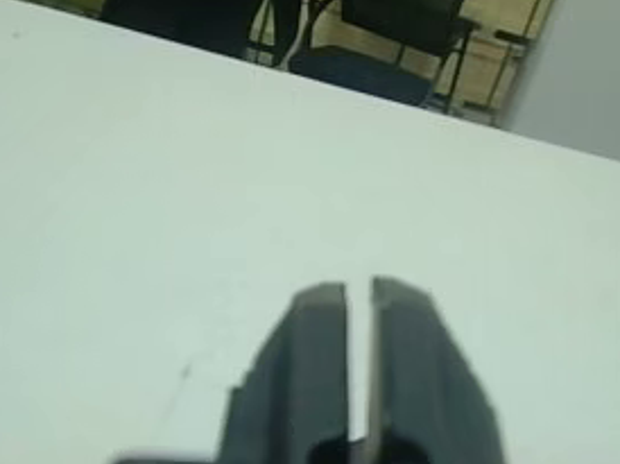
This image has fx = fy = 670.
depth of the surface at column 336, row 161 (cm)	55.5
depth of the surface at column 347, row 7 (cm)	260.5
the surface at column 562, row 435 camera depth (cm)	25.8
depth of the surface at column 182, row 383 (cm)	23.8
